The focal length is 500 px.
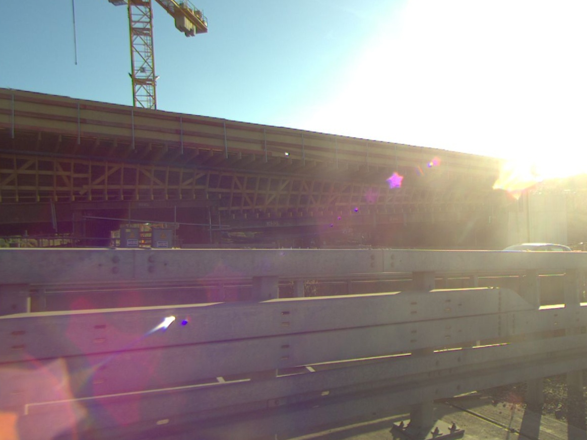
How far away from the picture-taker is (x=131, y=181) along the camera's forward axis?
20.4 meters

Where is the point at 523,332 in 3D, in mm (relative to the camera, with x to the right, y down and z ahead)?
(1866, 878, 3962)

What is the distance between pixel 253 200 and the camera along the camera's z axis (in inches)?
924

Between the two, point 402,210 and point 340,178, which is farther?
point 402,210

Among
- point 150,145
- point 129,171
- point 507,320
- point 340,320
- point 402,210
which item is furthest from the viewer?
point 402,210

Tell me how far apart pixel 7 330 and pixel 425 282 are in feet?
18.7

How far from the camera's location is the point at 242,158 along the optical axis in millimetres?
21218

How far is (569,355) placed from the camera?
4375 mm

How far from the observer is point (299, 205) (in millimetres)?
25369

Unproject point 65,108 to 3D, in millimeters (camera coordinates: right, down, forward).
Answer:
(-7781, -3639, 17227)

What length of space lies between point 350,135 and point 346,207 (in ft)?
13.1

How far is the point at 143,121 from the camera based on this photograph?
18518 mm

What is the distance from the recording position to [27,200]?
18900mm

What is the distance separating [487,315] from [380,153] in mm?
20967

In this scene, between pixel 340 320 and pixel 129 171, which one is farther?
pixel 129 171

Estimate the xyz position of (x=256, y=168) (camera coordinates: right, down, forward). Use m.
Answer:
(-1.65, -2.20, 22.40)

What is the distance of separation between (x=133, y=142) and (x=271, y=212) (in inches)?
301

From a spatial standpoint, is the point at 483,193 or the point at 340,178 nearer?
the point at 340,178

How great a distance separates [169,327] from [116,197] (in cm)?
1439

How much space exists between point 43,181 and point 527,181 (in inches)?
1038

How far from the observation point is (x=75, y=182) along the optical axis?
19.6 m

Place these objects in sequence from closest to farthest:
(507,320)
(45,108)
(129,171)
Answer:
(507,320), (45,108), (129,171)

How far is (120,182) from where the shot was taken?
66.5 ft
